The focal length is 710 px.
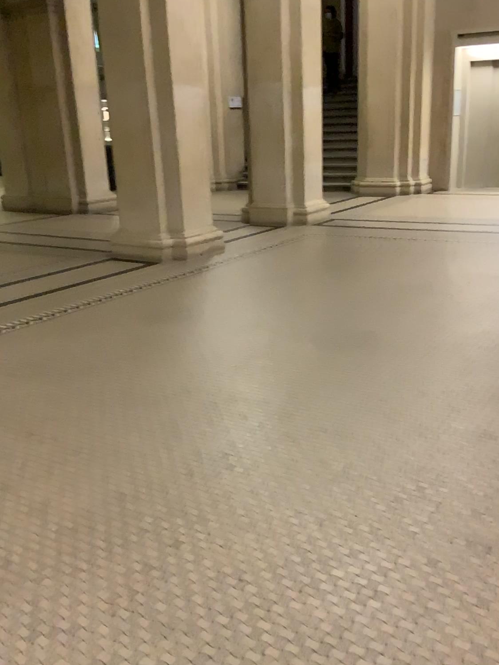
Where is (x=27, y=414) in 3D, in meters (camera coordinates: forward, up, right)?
(3.61, -0.42, -1.12)

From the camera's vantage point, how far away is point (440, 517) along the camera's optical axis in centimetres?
248

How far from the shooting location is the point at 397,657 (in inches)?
72.8

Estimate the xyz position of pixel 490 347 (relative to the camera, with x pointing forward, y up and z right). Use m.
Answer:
(4.22, -0.09, 1.45)

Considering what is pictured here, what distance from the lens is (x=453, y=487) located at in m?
2.68

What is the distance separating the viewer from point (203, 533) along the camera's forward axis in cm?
247

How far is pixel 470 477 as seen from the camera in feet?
9.02

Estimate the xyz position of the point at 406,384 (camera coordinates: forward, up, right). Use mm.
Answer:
(3735, -277, 839)

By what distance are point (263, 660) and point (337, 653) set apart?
20 cm

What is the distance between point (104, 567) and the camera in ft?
7.57

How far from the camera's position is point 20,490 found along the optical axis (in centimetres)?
284

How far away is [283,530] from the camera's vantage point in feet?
8.09

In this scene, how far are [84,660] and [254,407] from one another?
1779mm

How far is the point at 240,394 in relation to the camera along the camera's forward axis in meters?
3.72

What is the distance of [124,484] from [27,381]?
148 centimetres

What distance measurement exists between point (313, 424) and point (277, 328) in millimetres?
1604
